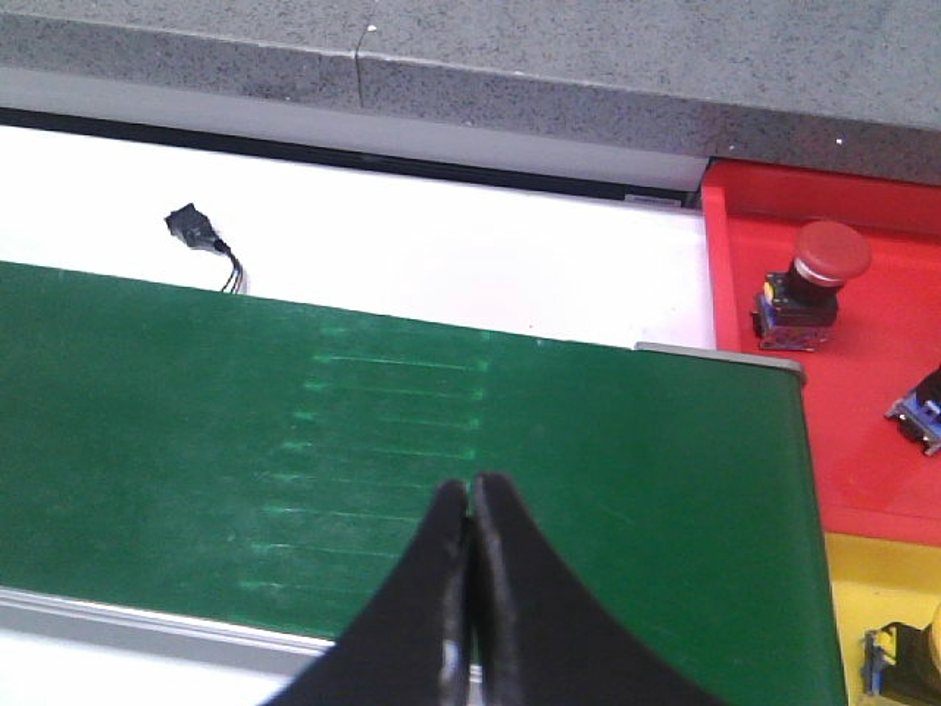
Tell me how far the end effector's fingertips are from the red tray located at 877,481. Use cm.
About 32.4 cm from the red tray located at 877,481.
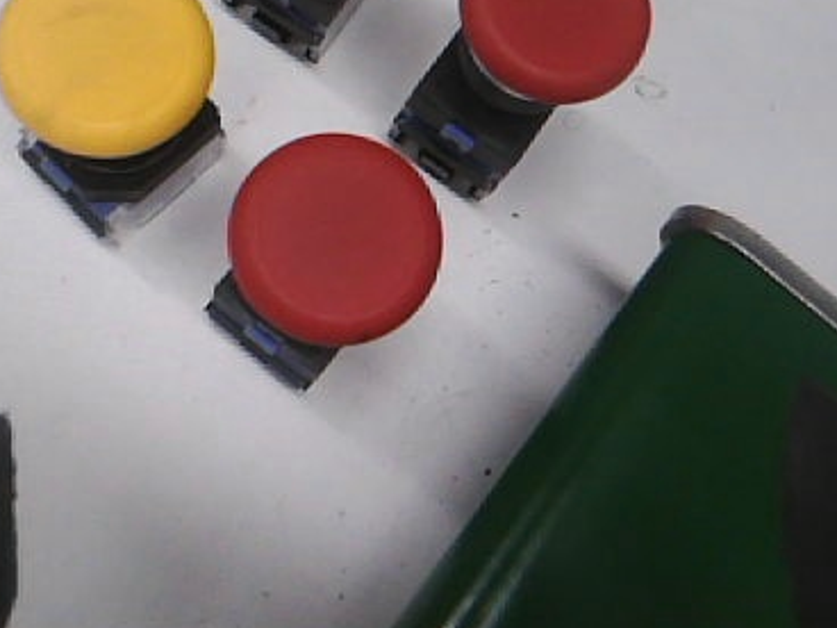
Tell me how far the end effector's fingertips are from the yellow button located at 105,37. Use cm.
About 11.8 cm from the yellow button located at 105,37.
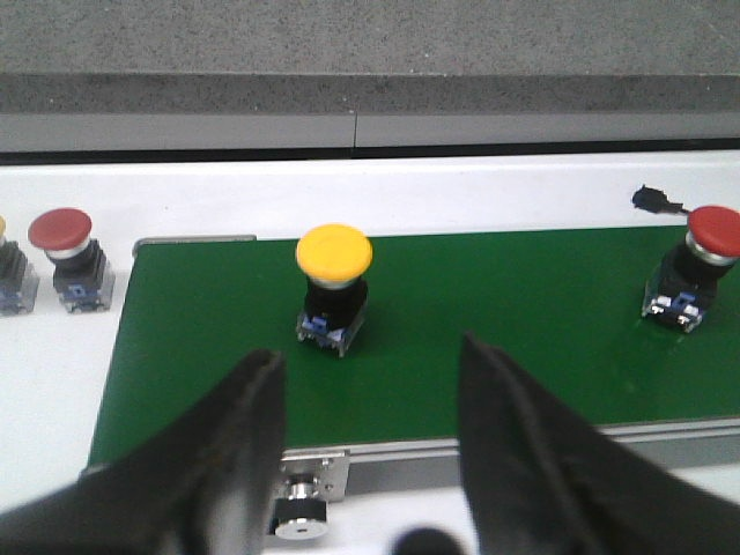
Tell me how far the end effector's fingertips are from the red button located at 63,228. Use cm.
About 32.7 cm from the red button located at 63,228.
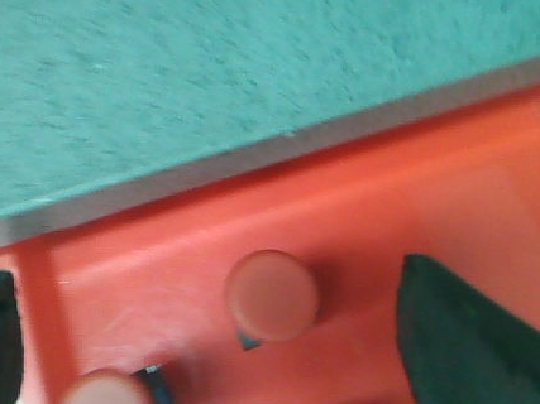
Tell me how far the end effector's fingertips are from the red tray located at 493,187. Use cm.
About 25.9 cm from the red tray located at 493,187.
